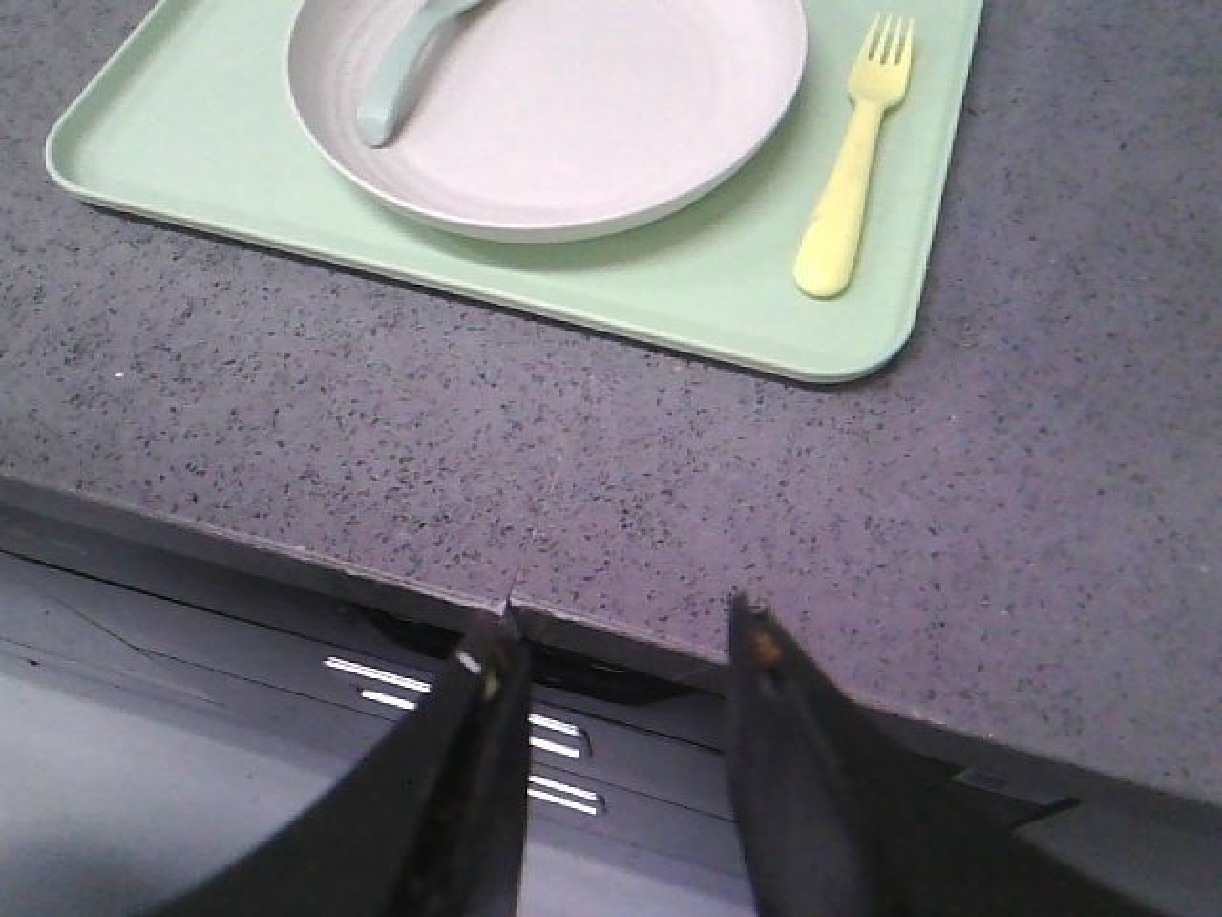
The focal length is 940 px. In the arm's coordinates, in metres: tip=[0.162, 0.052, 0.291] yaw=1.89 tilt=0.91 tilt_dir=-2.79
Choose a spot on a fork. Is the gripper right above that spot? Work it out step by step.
Fork: pixel (884, 58)
Where the gripper would land: (664, 881)
Error right in the image: about 0.118 m
Error up in the image: about 0.340 m
Image right, in the arm's axes = (cos(yaw), sin(yaw)) = (cos(1.89), sin(1.89)) = (-0.314, 0.949)
Image up, in the arm's axes = (-sin(yaw), cos(yaw)) = (-0.949, -0.314)
Move = error right * image right + error up * image up = 0.118 * (-0.314, 0.949) + 0.340 * (-0.949, -0.314) = (-0.360, 0.005) m
Target = tip + move = (0.162, 0.052) + (-0.360, 0.005) = (-0.198, 0.057) m
Distance to move = sqrt((-0.360)^2 + 0.005^2) = 0.360 m
Lined up (within 0.02 m)? 0.360 >= 0.02, so no
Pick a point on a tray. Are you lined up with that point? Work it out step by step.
Tray: pixel (180, 134)
Where the gripper would land: (664, 881)
Error right in the image: about -0.204 m
Error up in the image: about 0.311 m
Image right, in the arm's axes = (cos(yaw), sin(yaw)) = (cos(1.89), sin(1.89)) = (-0.314, 0.949)
Image up, in the arm's axes = (-sin(yaw), cos(yaw)) = (-0.949, -0.314)
Move = error right * image right + error up * image up = -0.204 * (-0.314, 0.949) + 0.311 * (-0.949, -0.314) = (-0.231, -0.291) m
Target = tip + move = (0.162, 0.052) + (-0.231, -0.291) = (-0.069, -0.239) m
Distance to move = sqrt((-0.231)^2 + (-0.291)^2) = 0.372 m
Lined up (within 0.02 m)? 0.372 >= 0.02, so no
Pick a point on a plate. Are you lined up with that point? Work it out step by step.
Plate: pixel (569, 119)
Where the gripper would land: (664, 881)
Error right in the image: about -0.027 m
Error up in the image: about 0.307 m
Image right, in the arm's axes = (cos(yaw), sin(yaw)) = (cos(1.89), sin(1.89)) = (-0.314, 0.949)
Image up, in the arm's axes = (-sin(yaw), cos(yaw)) = (-0.949, -0.314)
Move = error right * image right + error up * image up = -0.027 * (-0.314, 0.949) + 0.307 * (-0.949, -0.314) = (-0.283, -0.122) m
Target = tip + move = (0.162, 0.052) + (-0.283, -0.122) = (-0.121, -0.070) m
Distance to move = sqrt((-0.283)^2 + (-0.122)^2) = 0.308 m
Lined up (within 0.02 m)? 0.308 >= 0.02, so no
